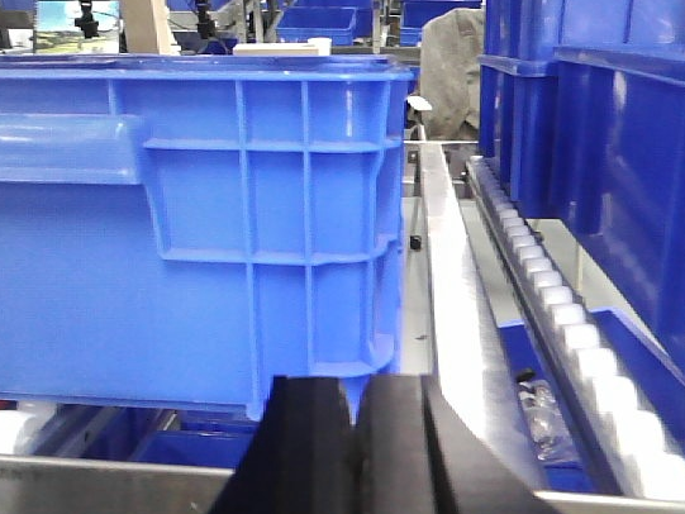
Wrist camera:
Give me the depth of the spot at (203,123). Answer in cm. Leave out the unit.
25.9

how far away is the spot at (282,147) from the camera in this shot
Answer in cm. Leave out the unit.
25.6

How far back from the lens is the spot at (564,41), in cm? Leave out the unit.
63.9

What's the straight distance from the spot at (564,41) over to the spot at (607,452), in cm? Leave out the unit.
46.1

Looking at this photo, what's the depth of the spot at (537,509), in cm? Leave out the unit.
7.4

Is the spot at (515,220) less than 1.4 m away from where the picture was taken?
Yes

